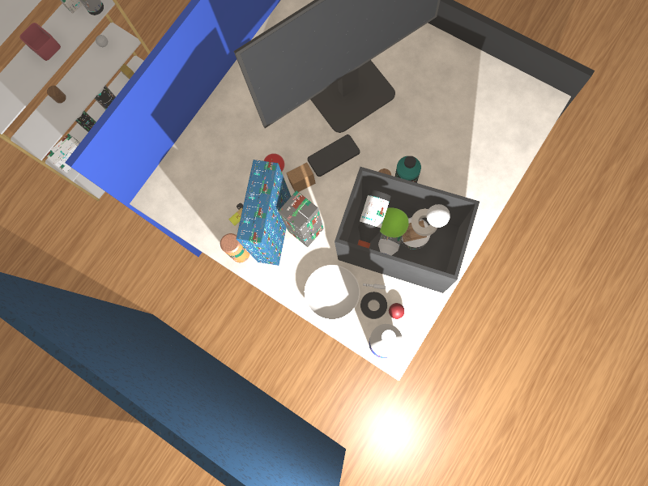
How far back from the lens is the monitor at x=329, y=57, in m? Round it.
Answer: 1.4 m
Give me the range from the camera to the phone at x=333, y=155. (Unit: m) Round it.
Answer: 1.6 m
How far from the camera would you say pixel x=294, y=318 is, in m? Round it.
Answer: 2.2 m
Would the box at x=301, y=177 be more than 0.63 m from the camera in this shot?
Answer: yep
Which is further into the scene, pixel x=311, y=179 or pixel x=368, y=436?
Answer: pixel x=368, y=436
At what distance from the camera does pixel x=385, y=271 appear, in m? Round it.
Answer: 1.4 m
